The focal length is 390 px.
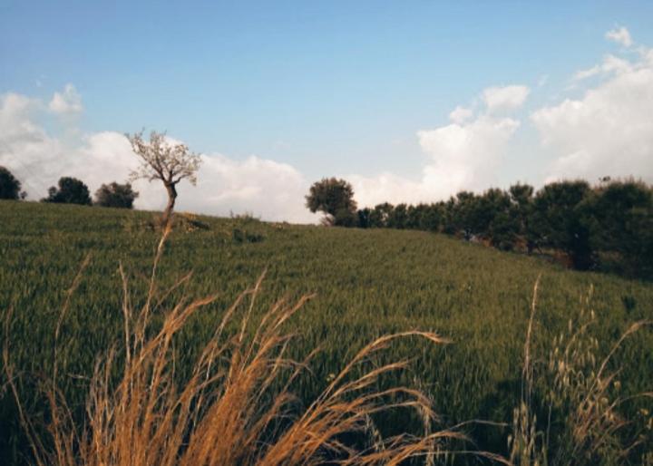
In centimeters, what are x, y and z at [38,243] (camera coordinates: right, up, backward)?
(-775, -28, -1042)

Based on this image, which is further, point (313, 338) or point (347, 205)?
point (347, 205)

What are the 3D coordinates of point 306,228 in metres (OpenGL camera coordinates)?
(-1.49, 0.30, -28.27)

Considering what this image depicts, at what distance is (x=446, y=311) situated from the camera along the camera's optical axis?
6895 mm

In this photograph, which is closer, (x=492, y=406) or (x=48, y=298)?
(x=492, y=406)

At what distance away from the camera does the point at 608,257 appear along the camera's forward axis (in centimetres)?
2098

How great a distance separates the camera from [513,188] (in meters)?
32.3

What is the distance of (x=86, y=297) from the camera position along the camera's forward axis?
5.53m

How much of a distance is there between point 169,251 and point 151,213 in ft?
53.5

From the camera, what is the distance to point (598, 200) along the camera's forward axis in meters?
20.8

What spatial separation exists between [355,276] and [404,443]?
24.8 ft

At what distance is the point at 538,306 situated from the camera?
26.4 feet

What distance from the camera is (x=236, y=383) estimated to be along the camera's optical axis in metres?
1.76

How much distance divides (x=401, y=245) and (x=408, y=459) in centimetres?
1997

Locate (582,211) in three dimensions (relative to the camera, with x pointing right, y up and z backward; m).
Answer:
(14.66, 1.22, -22.17)

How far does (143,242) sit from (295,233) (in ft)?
33.5

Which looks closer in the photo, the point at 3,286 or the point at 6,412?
the point at 6,412

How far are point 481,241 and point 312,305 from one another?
34.4m

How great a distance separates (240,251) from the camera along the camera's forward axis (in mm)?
12766

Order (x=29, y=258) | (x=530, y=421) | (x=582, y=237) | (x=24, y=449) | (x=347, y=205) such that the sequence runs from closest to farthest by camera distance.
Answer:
1. (x=24, y=449)
2. (x=530, y=421)
3. (x=29, y=258)
4. (x=582, y=237)
5. (x=347, y=205)

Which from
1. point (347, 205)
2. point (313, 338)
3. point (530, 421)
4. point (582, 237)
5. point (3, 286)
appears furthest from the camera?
point (347, 205)

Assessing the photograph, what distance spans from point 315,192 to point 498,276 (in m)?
63.0

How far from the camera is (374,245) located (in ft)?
68.1
